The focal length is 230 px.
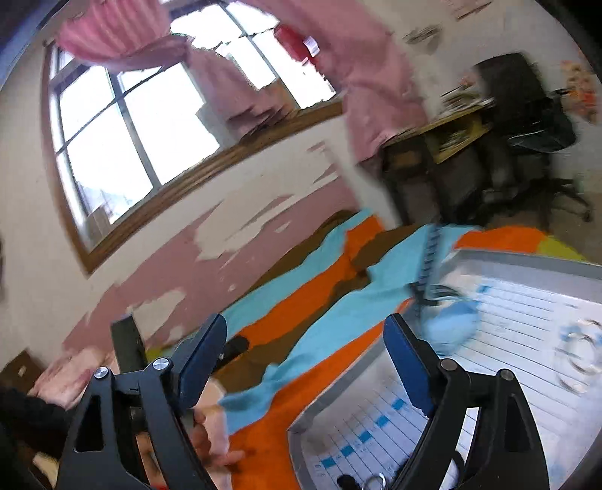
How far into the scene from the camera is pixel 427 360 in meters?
0.072

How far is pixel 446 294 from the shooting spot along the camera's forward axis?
0.144 m

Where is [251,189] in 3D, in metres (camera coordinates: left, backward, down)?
(0.205, -0.893, -0.260)

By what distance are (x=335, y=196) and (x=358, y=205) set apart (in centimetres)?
12.2

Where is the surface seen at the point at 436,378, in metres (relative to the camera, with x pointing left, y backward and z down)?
(-0.048, -0.064, 0.045)

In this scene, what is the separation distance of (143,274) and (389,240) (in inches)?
36.70

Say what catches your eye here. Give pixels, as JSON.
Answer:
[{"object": "tray", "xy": [526, 264]}, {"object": "large window", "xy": [143, 112]}, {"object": "ruled paper sheet", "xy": [507, 339]}, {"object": "small ring", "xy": [374, 478]}]

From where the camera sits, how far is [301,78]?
934 mm

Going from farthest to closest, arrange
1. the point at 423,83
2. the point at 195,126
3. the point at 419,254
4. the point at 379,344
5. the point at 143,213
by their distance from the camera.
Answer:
the point at 423,83
the point at 195,126
the point at 143,213
the point at 419,254
the point at 379,344

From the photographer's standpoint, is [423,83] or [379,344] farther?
[423,83]

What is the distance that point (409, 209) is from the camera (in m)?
1.068

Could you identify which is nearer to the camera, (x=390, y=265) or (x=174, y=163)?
(x=390, y=265)

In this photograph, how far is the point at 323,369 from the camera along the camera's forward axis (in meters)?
0.248

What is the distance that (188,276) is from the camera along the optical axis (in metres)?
0.858

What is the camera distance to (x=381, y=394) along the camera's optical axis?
15.5 cm

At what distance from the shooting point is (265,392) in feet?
1.096

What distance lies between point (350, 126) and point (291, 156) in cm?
32.6

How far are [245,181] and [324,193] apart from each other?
1.129 feet
